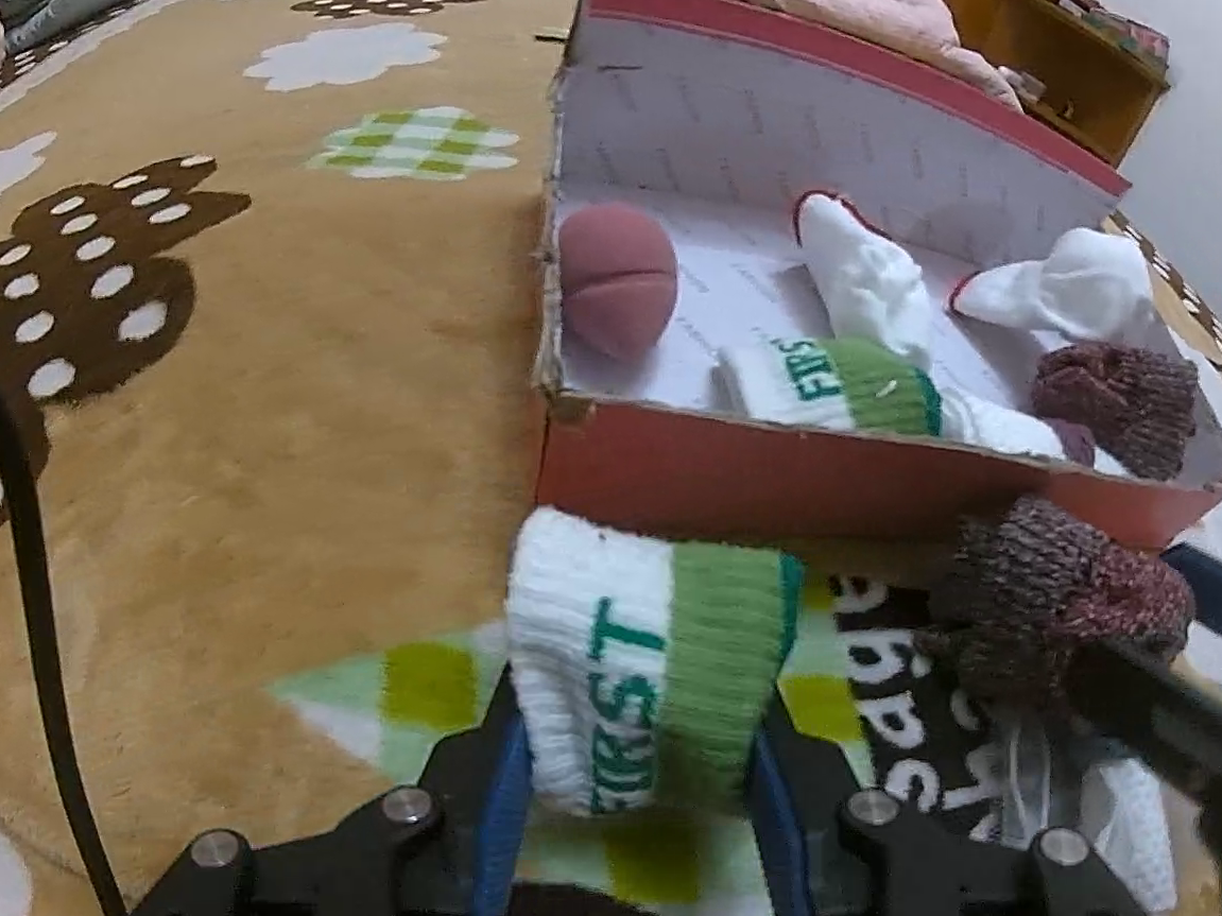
1. Which is nearer to bumping into the top border of the picture: the pink sponge at pixel (614, 252) or the fuzzy maroon knitted roll at pixel (1133, 396)? Format: JSON
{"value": "the pink sponge"}
2. With focus locked on the green-and-white knitted sock at pixel (649, 650), does the fuzzy maroon knitted roll at pixel (1133, 396) sit behind the focus or in front of the focus? Format: JSON
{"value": "behind the focus"}
3. A point further along the ray from the green-and-white knitted sock at pixel (649, 650) past the fuzzy maroon knitted roll at pixel (1133, 396) lies on which side of the fuzzy maroon knitted roll at pixel (1133, 396), left or right? Format: JSON
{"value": "right"}
4. With x set to the pink sponge at pixel (614, 252)'s center column, would img[:, :x] contain the fuzzy maroon knitted roll at pixel (1133, 396)'s center? Format: JSON
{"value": "no"}
